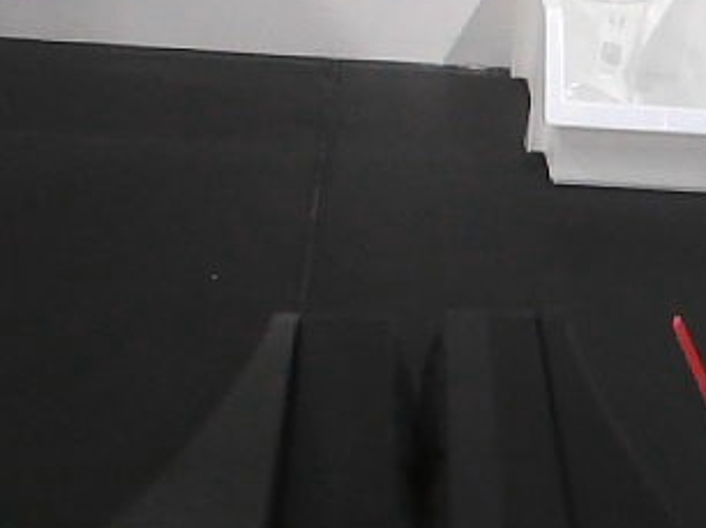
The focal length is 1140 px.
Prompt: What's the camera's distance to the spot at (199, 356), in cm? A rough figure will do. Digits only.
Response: 57

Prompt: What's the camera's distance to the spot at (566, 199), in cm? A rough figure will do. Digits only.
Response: 72

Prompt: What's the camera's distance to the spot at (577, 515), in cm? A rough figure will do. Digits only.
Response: 9

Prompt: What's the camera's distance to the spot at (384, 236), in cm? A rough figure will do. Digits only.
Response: 67

